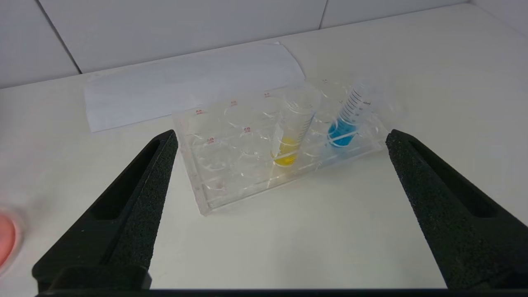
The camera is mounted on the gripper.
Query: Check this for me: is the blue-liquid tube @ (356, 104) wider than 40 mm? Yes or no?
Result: no
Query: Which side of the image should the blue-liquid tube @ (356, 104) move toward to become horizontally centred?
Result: left
